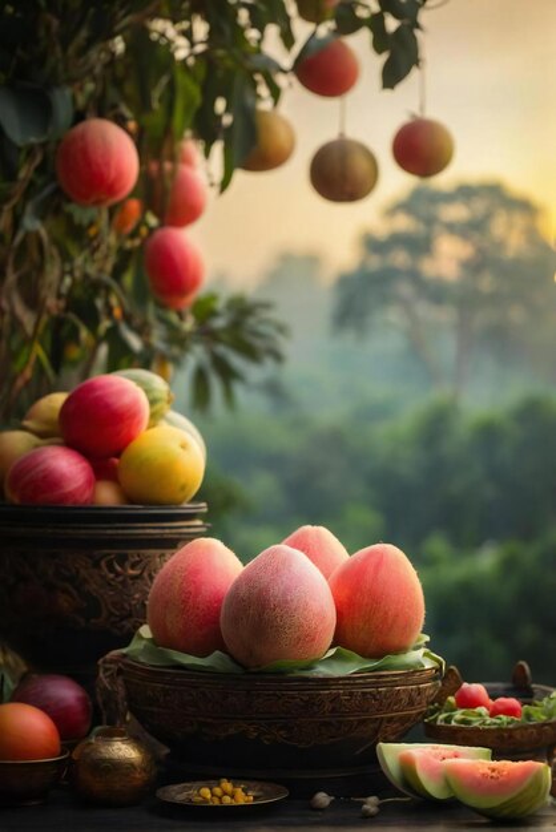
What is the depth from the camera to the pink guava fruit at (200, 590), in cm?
193.7
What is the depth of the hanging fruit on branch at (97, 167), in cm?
244.8
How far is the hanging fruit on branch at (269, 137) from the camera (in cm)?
267.5
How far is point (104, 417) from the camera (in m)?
2.261
